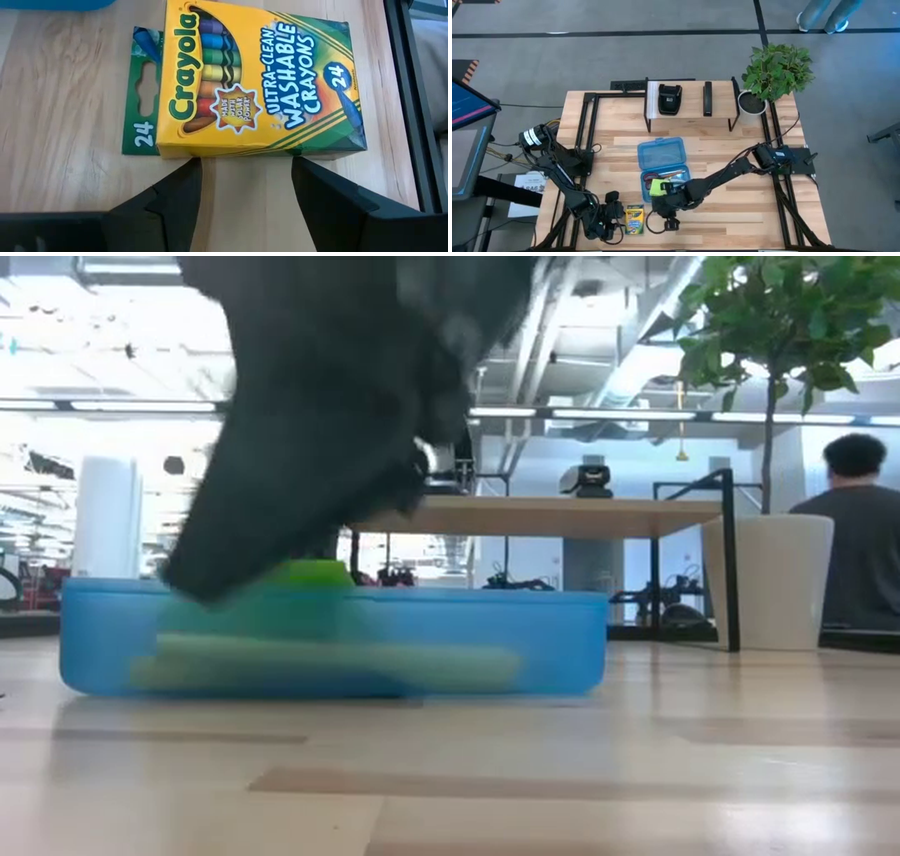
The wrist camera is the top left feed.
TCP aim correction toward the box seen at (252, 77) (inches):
0.1 right; 1.6 up
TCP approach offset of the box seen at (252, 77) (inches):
0.3
